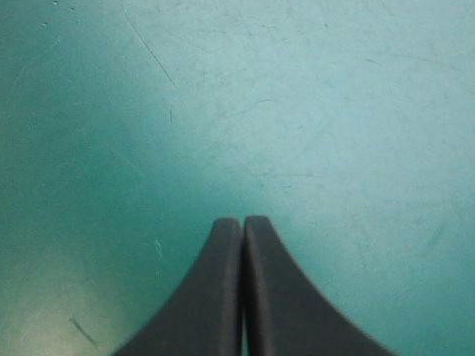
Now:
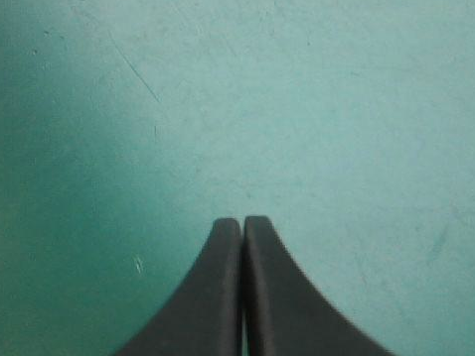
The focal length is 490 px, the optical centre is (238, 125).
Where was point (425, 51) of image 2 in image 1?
[445, 38]
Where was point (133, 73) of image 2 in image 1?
[147, 52]
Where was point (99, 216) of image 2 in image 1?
[119, 199]
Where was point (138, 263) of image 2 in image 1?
[157, 244]
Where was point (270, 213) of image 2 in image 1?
[279, 205]
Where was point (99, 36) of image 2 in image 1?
[110, 8]
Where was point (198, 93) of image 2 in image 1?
[213, 77]
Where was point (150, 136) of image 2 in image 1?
[166, 120]
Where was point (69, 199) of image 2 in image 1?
[89, 182]
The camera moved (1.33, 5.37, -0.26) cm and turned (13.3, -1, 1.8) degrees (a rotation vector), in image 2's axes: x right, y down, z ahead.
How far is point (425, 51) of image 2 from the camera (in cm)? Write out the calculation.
Same point in image 1: (445, 38)
Lens distortion: small
Corrected for the turn = (445, 38) rotated by (-13.3, 1, -1.8) degrees = (451, 146)
Disparity in y = 146 - 51 = 95 px
Pixels from centre = 146 - 125 = 21 px
Depth = (focal length × move down - pixels from centre × move ahead) / disparity = (490 × 5.37 - 21 × (-0.26)) / 95 = (2631.3 - (-5.46)) / 95 = 2636.76 / 95 = 27.8 cm
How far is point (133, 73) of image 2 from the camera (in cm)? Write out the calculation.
Same point in image 1: (147, 52)
Lens distortion: small
Corrected for the turn = (147, 52) rotated by (-13.3, 1, -1.8) degrees = (156, 169)
Disparity in y = 169 - 73 = 96 px
Pixels from centre = 169 - 125 = 44 px
Depth = (focal length × move down - pixels from centre × move ahead) / disparity = (490 × 5.37 - 44 × (-0.26)) / 96 = (2631.3 - (-11.44)) / 96 = 2642.74 / 96 = 27.5 cm
